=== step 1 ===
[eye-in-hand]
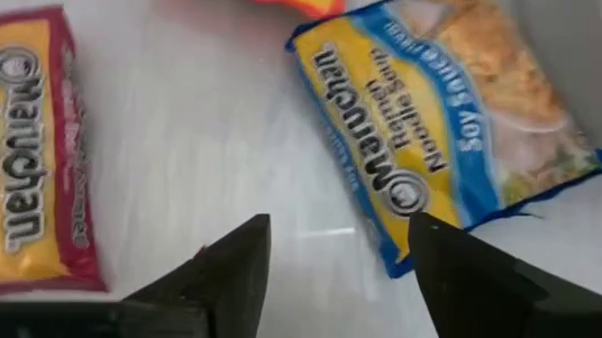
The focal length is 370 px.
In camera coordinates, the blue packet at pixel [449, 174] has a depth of 15.9 cm.
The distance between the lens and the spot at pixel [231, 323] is 6.9 cm.
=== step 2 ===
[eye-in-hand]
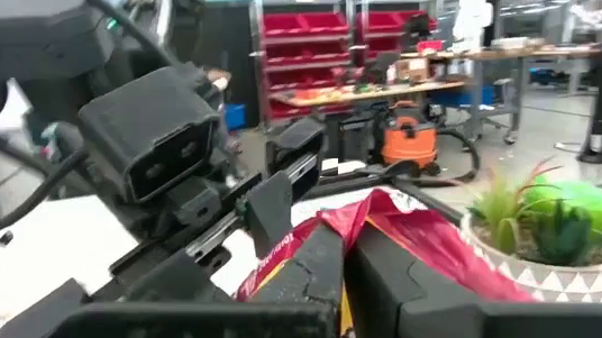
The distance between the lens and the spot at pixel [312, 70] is 425.7 cm.
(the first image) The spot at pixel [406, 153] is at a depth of 16.2 cm.
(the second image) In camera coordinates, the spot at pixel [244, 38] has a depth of 429.4 cm.
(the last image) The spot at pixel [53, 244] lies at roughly 52.3 cm from the camera.
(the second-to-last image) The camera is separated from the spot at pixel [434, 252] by 8.8 cm.
